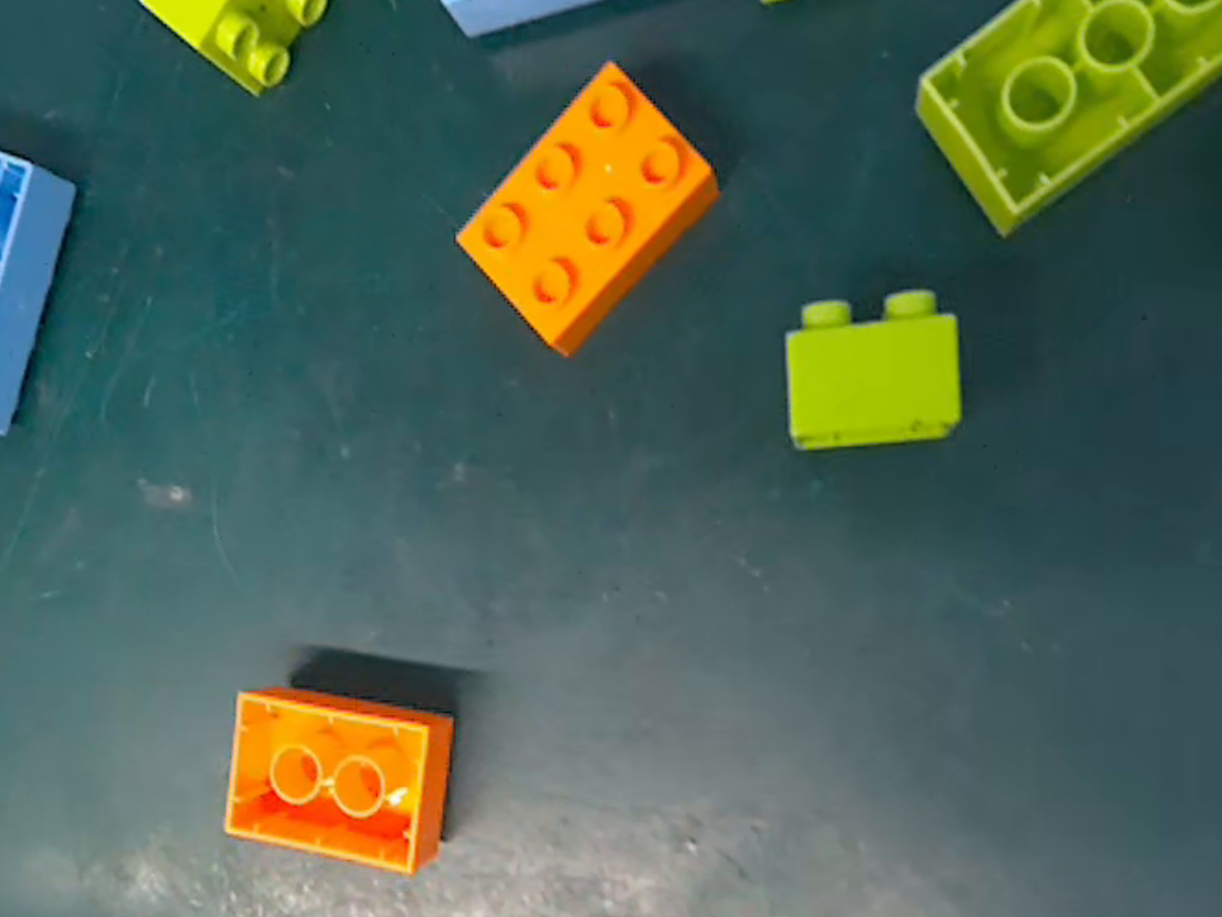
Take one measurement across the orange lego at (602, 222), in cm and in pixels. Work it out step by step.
Real span ≈ 3.4 cm
Edge pixels: (529, 155), (649, 265)
Span in the image = √((649 − 529)² + (265 − 155)²) = 163 px
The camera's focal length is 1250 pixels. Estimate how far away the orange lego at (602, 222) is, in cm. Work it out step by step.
Distance from the camera = focal length × real span / span in the image = 1250 × 3.4 / 163 = 26.1 cm
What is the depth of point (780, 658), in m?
0.28
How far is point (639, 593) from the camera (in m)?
0.29
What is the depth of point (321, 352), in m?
0.31
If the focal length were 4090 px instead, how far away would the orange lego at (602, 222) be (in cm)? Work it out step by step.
Distance from the camera = focal length × real span / span in the image = 4090 × 3.4 / 163 = 85.3 cm
